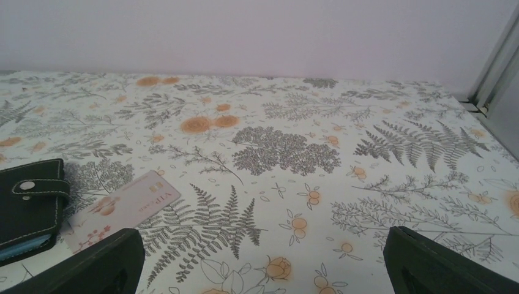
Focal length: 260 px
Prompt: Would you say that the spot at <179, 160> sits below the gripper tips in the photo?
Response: no

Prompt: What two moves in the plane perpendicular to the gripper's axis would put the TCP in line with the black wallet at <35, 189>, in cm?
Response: 20.3 left / 5.8 down

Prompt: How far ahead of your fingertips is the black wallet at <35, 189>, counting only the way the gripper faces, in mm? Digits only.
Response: 114

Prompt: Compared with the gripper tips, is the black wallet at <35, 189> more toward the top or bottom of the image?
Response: top

